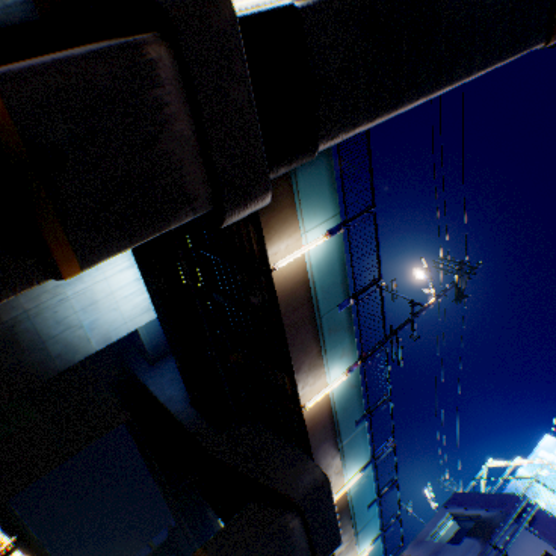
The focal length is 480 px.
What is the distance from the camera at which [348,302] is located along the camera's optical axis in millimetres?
14508

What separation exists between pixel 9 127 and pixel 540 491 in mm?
23019

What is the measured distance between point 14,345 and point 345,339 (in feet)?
38.8

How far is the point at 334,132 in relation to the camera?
36.4 feet

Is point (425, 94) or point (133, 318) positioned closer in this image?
point (425, 94)

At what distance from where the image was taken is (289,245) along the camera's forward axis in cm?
1228

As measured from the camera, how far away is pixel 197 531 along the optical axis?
1744 inches

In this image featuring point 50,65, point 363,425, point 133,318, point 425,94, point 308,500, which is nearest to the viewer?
point 50,65

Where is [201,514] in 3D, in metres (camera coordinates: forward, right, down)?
(43.82, -6.90, 21.38)

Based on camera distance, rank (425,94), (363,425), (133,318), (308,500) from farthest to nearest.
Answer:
(133,318), (363,425), (308,500), (425,94)

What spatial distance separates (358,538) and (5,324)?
16.2 meters

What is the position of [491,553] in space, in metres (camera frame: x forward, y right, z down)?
(17.38, 7.68, 9.92)

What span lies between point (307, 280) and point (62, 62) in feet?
25.8

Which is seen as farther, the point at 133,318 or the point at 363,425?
the point at 133,318

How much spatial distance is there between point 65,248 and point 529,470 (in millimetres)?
21855

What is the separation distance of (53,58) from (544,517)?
21.2 m

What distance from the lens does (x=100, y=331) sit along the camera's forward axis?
1943cm

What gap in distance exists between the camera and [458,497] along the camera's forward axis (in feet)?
70.8

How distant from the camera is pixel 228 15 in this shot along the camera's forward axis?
27.6 ft

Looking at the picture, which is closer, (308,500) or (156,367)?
(308,500)

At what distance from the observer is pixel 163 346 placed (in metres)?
21.7

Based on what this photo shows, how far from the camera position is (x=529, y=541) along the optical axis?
1748 centimetres

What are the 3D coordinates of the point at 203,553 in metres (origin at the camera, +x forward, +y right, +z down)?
(14.61, -2.25, 8.31)
